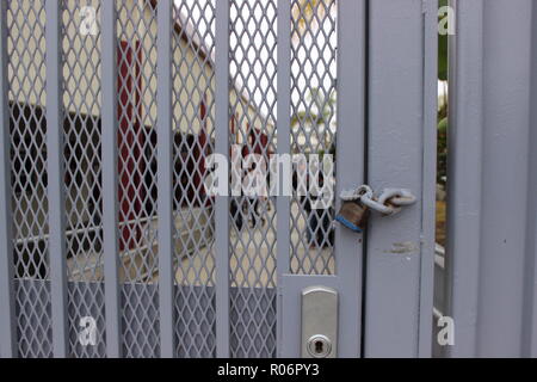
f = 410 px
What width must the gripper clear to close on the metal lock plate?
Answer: 52 mm
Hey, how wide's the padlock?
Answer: 43 mm
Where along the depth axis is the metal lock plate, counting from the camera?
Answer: 615 mm
